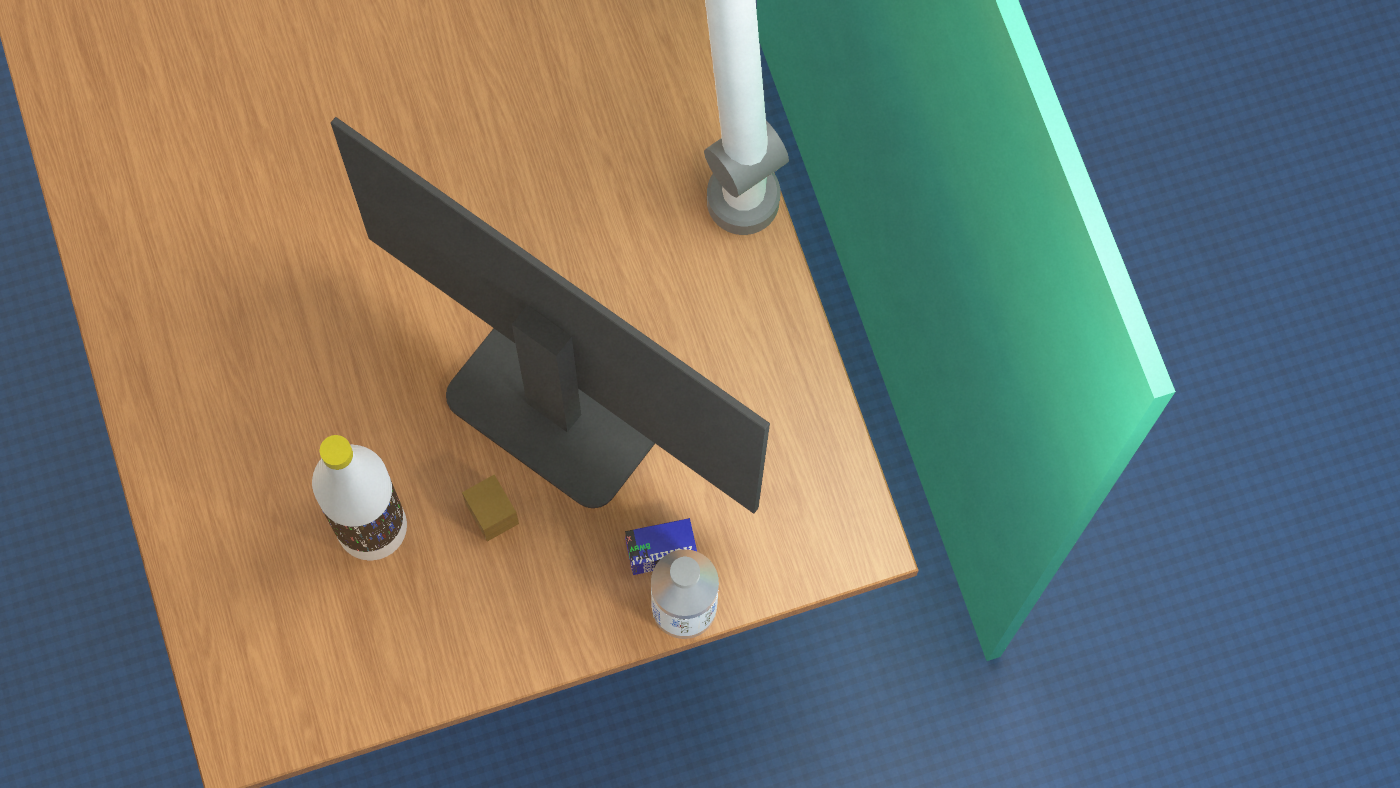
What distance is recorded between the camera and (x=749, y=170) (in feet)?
8.630

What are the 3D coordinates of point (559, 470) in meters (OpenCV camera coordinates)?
(-0.151, 0.082, 2.684)

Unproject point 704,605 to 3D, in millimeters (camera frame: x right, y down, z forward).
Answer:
(5, 214, 2528)

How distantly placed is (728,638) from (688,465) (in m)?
0.850

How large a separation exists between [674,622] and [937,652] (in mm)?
903

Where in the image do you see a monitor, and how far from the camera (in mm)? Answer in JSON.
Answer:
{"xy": [566, 351], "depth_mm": 2463}

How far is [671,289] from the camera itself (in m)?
2.756

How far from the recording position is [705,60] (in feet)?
9.307

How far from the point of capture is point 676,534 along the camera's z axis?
262.4 centimetres

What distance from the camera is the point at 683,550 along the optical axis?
2.546 metres

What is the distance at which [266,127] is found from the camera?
9.209 feet

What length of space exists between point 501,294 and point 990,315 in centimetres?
57.3

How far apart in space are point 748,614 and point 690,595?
0.155m

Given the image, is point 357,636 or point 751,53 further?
point 357,636

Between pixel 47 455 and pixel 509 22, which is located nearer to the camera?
pixel 509 22

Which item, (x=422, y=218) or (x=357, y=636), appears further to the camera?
(x=357, y=636)

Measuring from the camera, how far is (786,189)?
358.7 centimetres

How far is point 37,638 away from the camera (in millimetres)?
3384
